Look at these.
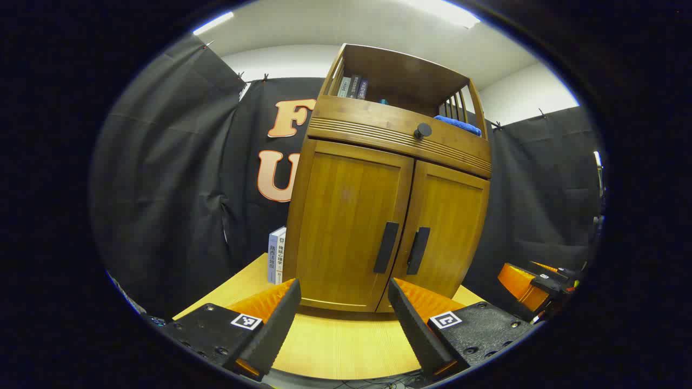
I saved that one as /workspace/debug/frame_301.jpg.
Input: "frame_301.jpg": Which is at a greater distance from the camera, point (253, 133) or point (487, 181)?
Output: Point (253, 133)
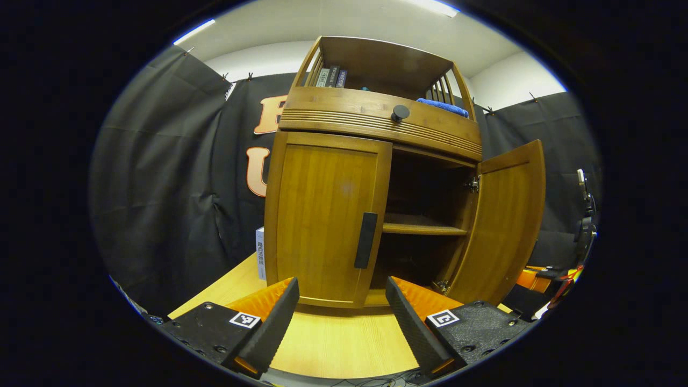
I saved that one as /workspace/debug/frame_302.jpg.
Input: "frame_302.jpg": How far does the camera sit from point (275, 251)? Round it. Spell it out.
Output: Thirty-seven centimetres
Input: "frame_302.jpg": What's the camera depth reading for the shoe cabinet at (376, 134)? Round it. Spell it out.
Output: Thirty-five centimetres
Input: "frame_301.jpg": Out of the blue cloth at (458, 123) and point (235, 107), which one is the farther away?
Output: Point (235, 107)
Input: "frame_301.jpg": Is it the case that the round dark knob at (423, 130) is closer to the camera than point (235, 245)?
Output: Yes
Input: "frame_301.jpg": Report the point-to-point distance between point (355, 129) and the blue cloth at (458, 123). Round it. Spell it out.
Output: Thirty-three centimetres
